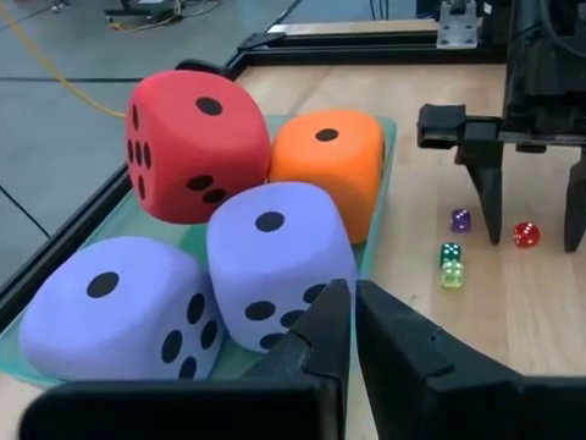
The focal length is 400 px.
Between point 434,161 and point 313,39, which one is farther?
point 313,39

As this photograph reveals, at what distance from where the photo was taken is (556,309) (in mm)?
243

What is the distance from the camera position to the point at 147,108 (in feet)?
0.790

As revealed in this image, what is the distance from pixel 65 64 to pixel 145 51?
69.3cm

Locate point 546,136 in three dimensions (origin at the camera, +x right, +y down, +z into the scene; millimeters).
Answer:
(178, -59, 267)

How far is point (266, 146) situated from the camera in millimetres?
275

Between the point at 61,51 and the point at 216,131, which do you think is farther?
the point at 61,51

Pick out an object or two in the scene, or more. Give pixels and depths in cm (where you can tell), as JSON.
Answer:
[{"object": "purple die", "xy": [459, 220], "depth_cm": 30.0}, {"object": "tray", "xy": [374, 234]}]

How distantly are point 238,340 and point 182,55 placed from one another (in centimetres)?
321.2

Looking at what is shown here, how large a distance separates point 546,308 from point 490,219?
0.233ft

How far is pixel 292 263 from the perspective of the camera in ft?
0.667

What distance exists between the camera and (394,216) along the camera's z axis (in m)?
0.327

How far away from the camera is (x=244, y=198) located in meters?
0.244

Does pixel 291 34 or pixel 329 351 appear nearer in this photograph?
pixel 329 351

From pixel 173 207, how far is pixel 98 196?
0.179 meters

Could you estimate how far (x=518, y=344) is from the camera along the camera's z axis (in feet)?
0.759

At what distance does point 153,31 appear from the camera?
3594 millimetres

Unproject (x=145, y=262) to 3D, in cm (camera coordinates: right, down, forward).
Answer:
(-8.0, 2.3, 21.9)
